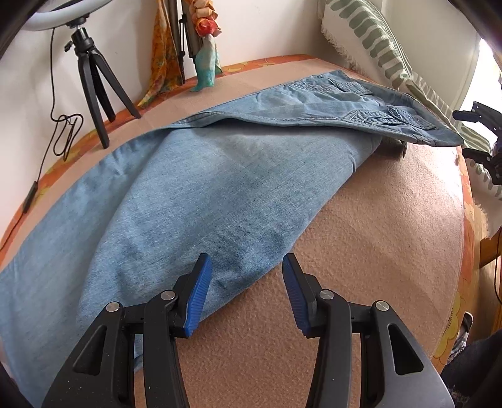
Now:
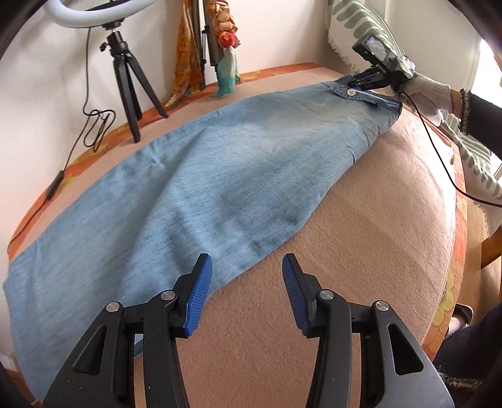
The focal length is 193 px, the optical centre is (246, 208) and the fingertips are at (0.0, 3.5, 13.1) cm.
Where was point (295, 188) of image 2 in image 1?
[277, 207]
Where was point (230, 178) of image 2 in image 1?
[196, 192]
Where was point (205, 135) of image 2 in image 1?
[171, 138]
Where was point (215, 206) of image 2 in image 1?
[173, 232]
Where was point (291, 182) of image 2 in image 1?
[272, 199]
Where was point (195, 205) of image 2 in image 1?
[149, 233]
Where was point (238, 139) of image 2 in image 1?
[210, 141]
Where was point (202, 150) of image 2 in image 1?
[164, 157]
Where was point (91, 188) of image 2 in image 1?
[56, 204]
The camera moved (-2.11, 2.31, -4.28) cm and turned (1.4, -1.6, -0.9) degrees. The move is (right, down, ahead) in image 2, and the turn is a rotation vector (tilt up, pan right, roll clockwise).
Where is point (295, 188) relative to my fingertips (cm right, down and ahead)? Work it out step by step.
In image 1: (277, 207)
Lens distortion: small
Corrected for the turn = (277, 207) rotated by (-1.4, 1.6, 0.9) degrees = (283, 212)
Parallax in y = 212 − 188 = 24 px
Pixels from centre = 212 − 208 = 4 px
Depth = (focal length × move down − pixels from centre × move ahead) ÷ parallax = (193 × 2.31 − 4 × (-4.28)) ÷ 24 = (445.83 − (-17.12)) ÷ 24 = 462.95 ÷ 24 = 19.3 cm
Right of the camera = (x − centre x) × depth ÷ focal length = (295 − 246) × 19.3 ÷ 193 = 4.9 cm
Down from the camera = (y − centre y) × depth ÷ focal length = (188 − 208) × 19.3 ÷ 193 = -2.0 cm
From the fingertips = (right, down, depth) − fingertips = (4.9, -2.0, 19.3) − (0.0, 3.5, 13.1) = (4.9, -5.5, 6.2) cm
Between the fingers? no
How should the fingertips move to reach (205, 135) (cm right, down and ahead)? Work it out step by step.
In image 1: (171, 138)
Lens distortion: too large to triangulate
Depth ≈ 24.6 cm
Right of the camera ≈ -5.6 cm
Down from the camera ≈ -10.0 cm
From the fingertips = (right, down, depth) − fingertips = (-5.6, -10.0, 24.6) − (0.0, 3.5, 13.1) = (-5.6, -13.5, 11.5) cm
Between the fingers? no
